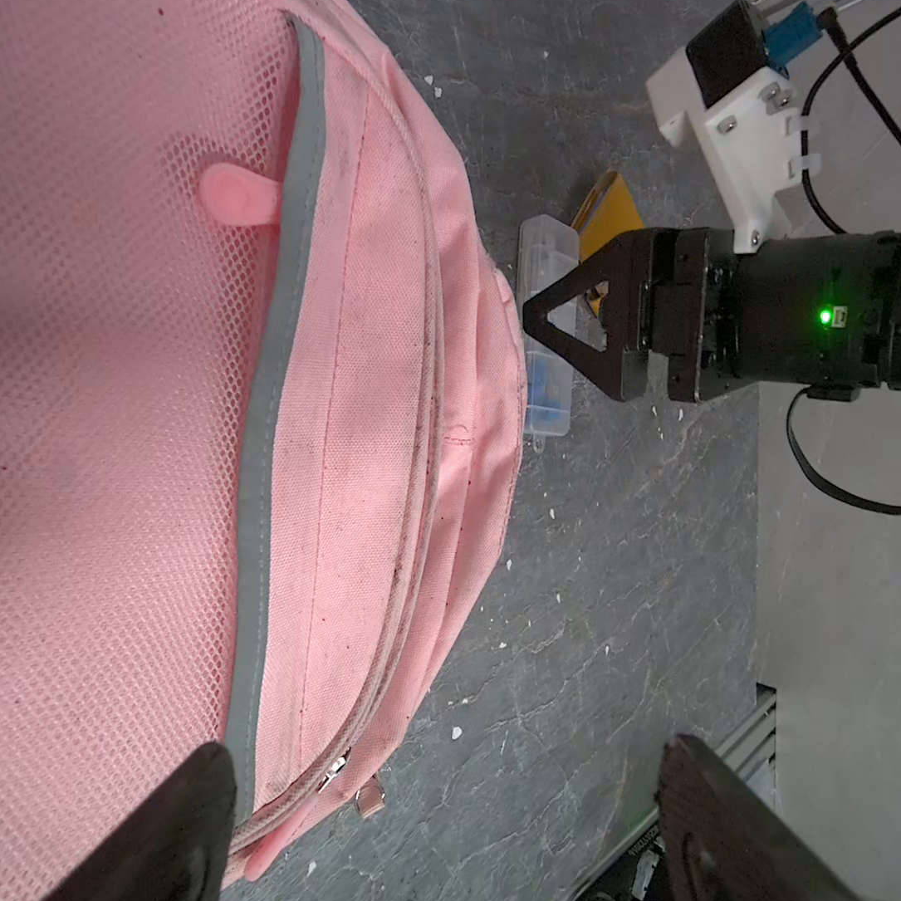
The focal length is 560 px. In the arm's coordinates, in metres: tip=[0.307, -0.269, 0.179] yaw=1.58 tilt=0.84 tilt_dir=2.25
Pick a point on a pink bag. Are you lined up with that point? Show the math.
Pink bag: pixel (88, 349)
Spot straight below the gripper: (250, 662)
Offset right in the image ≈ -0.039 m
Offset up in the image ≈ 0.074 m
Image right, in the arm's axes = (cos(yaw), sin(yaw)) = (cos(1.58), sin(1.58)) = (-0.009, 1.000)
Image up, in the arm's axes = (-sin(yaw), cos(yaw)) = (-1.000, -0.009)
Move = offset right × image right + offset up × image up = -0.039 × (-0.009, 1.000) + 0.074 × (-1.000, -0.009) = (-0.074, -0.040) m
Target = tip + move = (0.307, -0.269) + (-0.074, -0.040) = (0.233, -0.309) m
Distance to move = √((-0.074)² + (-0.040)²) = 0.084 m
Lined up (within 0.02 m)? 0.084 ≥ 0.02, so no
